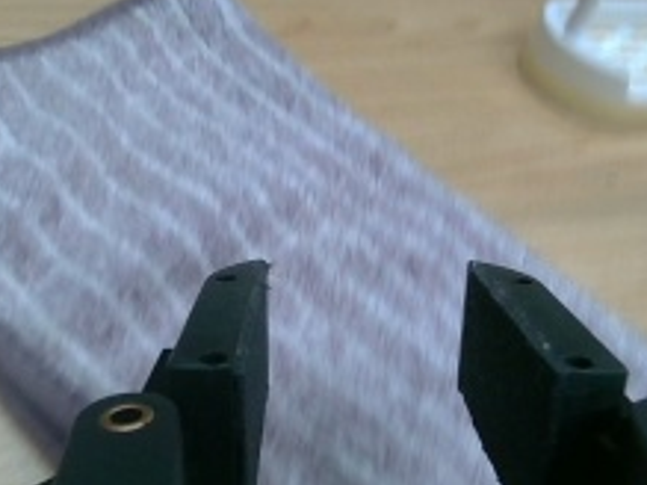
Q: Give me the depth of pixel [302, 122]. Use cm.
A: 24.3 centimetres
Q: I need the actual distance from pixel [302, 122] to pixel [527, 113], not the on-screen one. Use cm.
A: 9.9 centimetres
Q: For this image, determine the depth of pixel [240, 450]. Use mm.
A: 77 millimetres
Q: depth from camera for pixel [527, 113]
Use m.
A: 0.274 metres
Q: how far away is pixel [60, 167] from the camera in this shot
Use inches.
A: 8.0 inches
